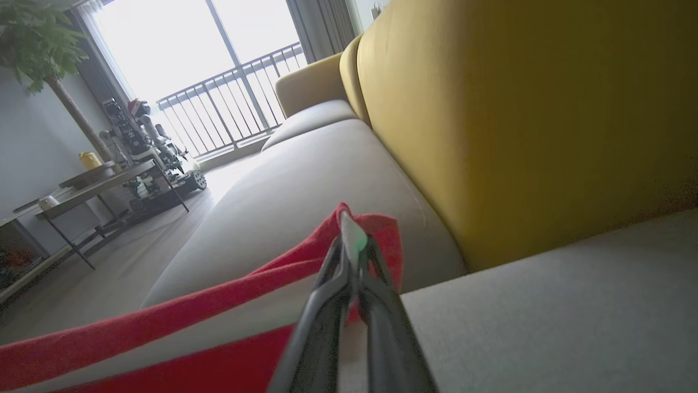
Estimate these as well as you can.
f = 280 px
From the lens, point (139, 105) is about 2.32 m away.
The distance between the lens and point (329, 66) is 2.02 m.
The distance from the camera to point (66, 176) is 2.22 m.
Relative to the camera, point (122, 126) sits at a depth of 2.08 m.
Point (243, 44) and point (66, 176) sit about 1.92 m from each other.
Point (338, 181) sits 0.65 m from the camera.
Taking depth into account, point (122, 126) and point (329, 66) are 1.64 m apart.
Relative to the camera, point (517, 220) sits at a depth of 0.30 m.
